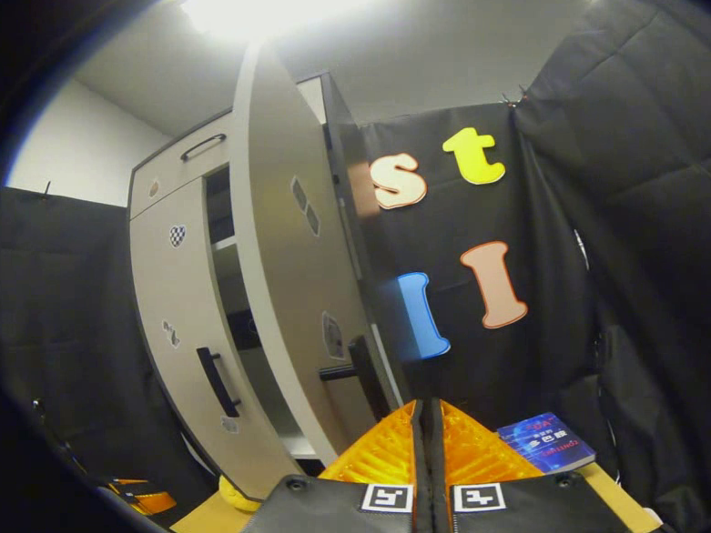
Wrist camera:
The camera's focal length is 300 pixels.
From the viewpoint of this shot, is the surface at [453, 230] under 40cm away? No.
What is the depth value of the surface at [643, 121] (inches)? 11.9in.
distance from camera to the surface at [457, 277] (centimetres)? 86.1cm.
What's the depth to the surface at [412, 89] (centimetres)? 98.4cm.
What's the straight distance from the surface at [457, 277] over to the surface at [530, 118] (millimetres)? 704mm.
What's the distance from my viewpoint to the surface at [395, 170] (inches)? 36.1in.
